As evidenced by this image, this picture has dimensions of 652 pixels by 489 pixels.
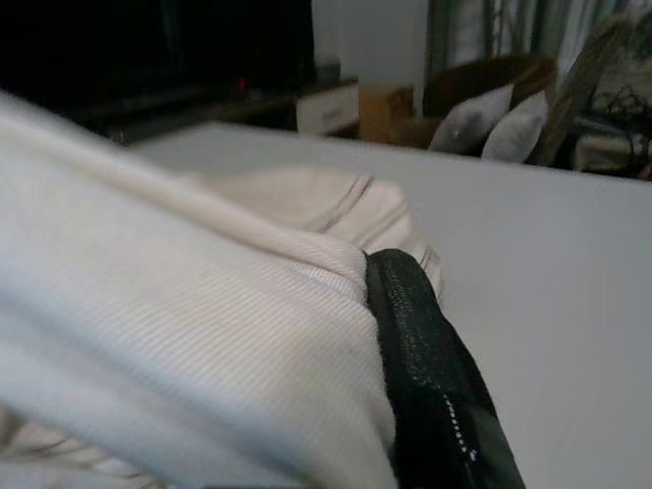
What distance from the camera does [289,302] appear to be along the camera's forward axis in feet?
0.22

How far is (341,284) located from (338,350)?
0.85 inches

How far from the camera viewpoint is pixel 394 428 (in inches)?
2.39

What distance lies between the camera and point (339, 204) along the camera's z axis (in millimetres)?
362

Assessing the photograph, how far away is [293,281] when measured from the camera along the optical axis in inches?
2.80

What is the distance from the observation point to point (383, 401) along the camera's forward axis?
6.2cm

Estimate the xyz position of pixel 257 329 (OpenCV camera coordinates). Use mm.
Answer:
(-10, 13, 61)

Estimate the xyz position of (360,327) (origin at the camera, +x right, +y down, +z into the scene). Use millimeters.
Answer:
(6, 14, 68)

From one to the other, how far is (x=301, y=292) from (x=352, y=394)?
18mm

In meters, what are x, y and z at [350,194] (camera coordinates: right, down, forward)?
(0.025, -0.046, 0.376)

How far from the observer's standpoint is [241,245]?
0.08m

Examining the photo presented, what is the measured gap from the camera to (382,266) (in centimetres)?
8.2

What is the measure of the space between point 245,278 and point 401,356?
0.03 metres

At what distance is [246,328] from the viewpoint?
61mm

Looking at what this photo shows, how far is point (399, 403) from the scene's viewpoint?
60mm
